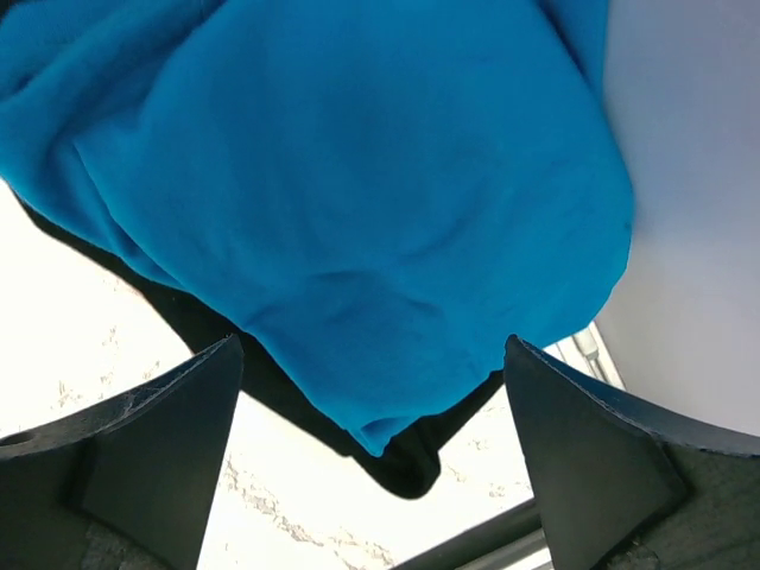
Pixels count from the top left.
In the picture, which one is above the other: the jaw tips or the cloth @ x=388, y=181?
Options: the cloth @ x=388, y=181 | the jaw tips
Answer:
the cloth @ x=388, y=181
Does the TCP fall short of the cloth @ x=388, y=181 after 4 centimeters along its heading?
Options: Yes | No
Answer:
Yes
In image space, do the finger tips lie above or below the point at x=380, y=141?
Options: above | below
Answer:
below
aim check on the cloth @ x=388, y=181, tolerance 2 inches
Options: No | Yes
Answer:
Yes
